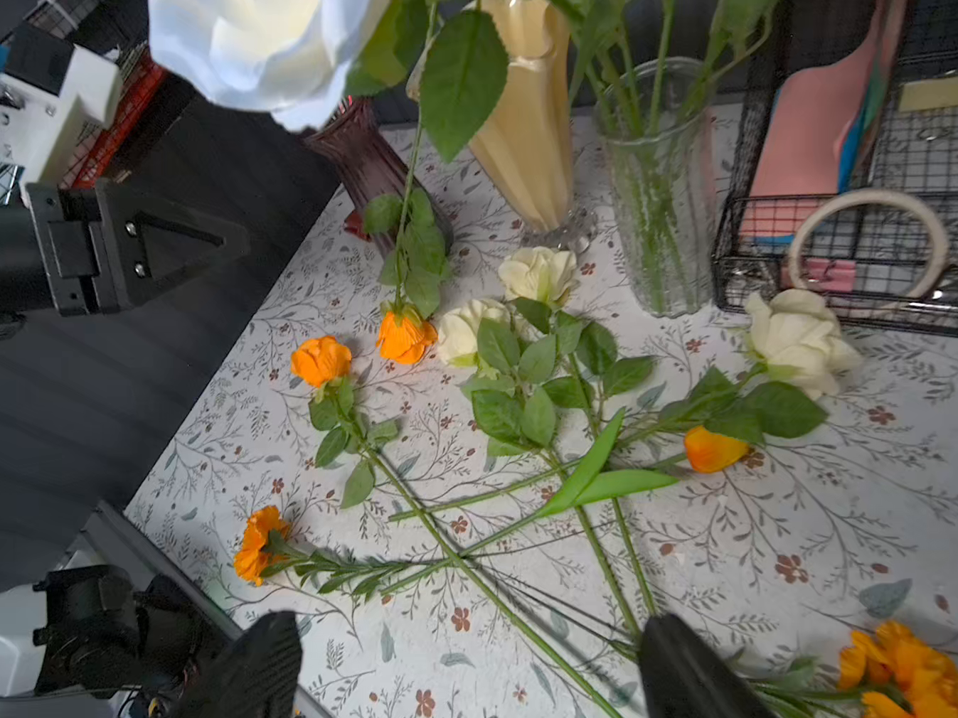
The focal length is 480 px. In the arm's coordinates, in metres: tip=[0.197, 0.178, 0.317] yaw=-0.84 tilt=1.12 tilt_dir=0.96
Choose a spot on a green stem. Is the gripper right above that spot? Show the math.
Green stem: at (378, 461)
Spot straight below the gripper: (659, 697)
Offset right in the picture ≈ -0.244 m
Offset up in the picture ≈ 0.196 m
Picture right, in the arm's axes = (cos(yaw), sin(yaw)) = (cos(-0.84), sin(-0.84)) = (0.667, -0.745)
Picture up, in the arm's axes = (-sin(yaw), cos(yaw)) = (0.745, 0.667)
Move = offset right × picture right + offset up × picture up = -0.244 × (0.667, -0.745) + 0.196 × (0.745, 0.667) = (-0.017, 0.313) m
Target = tip + move = (0.197, 0.178) + (-0.017, 0.313) = (0.180, 0.491) m
Distance to move = √((-0.017)² + 0.313²) = 0.313 m
Lined up (within 0.02 m)? 0.313 ≥ 0.02, so no
